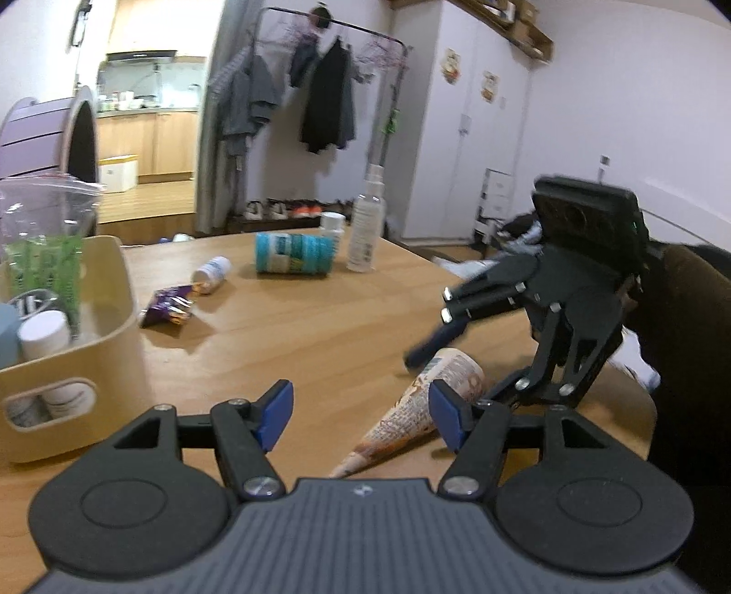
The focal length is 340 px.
i need the depth for the surface at (233, 232) Answer: 1.92 metres
distance camera the surface at (414, 174) Answer: 2.08 metres
Given 1 metre, is the surface at (546, 144) nearer the camera than that? Answer: No
What's the camera's distance to the surface at (304, 219)? Answer: 2.01 metres
